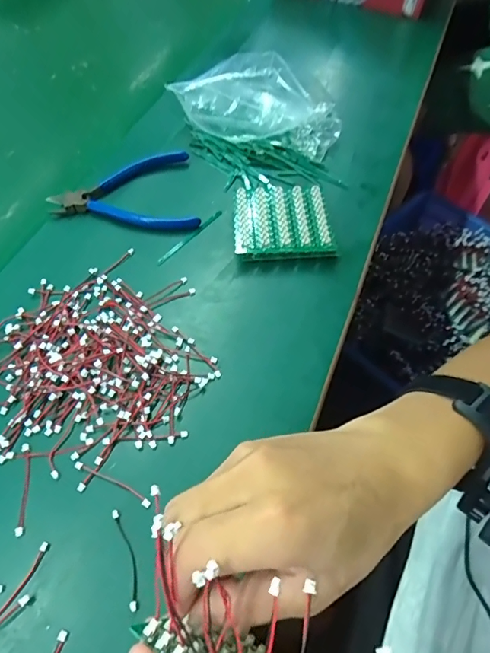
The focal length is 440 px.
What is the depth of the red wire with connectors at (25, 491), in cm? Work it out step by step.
Opposite edges: (28, 446), (18, 537)
Physical size parallel to the image plane ~ 6.0 cm
Size in pixels = sqrt((28 - 18)**2 + (537 - 446)**2) = 92 px
Depth = focal length * physical size / size in pixels = 440 * 6.0 / 92 = 28.7 cm
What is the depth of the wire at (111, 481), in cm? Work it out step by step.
Opposite edges: (75, 467), (151, 505)
Physical size parallel to the image plane ~ 5.6 cm
Size in pixels = sqrt((151 - 75)**2 + (505 - 467)**2) = 85 px
Depth = focal length * physical size / size in pixels = 440 * 5.6 / 85 = 29.0 cm
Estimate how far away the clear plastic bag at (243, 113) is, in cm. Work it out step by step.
Opposite edges: (167, 86), (341, 127)
Physical size parallel to the image plane ~ 19.3 cm
Size in pixels = sqrt((341 - 167)**2 + (127 - 86)**2) = 179 px
Depth = focal length * physical size / size in pixels = 440 * 19.3 / 179 = 47.4 cm
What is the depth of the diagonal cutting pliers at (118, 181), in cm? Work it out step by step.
Opposite edges: (47, 198), (200, 224)
Physical size parallel to the image plane ~ 15.3 cm
Size in pixels = sqrt((200 - 47)**2 + (224 - 198)**2) = 155 px
Depth = focal length * physical size / size in pixels = 440 * 15.3 / 155 = 43.4 cm
